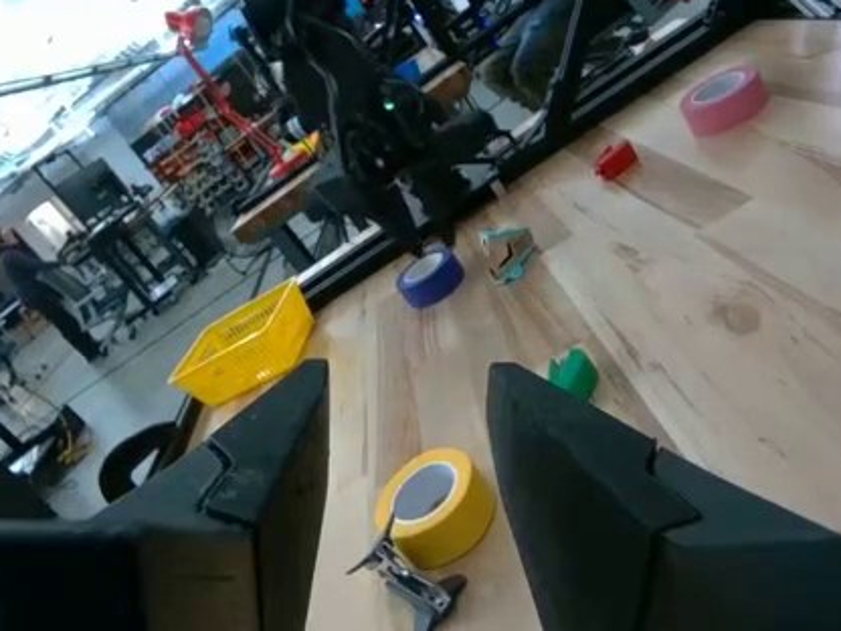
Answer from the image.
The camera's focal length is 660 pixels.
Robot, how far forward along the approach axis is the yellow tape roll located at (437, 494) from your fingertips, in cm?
Roughly 19.5 centimetres ahead of the tips.
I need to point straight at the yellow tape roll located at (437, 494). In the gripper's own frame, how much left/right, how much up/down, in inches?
You'd move 1.2 inches to the right and 6.6 inches down.
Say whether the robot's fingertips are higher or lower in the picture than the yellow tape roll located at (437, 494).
The robot's fingertips are higher in the picture.
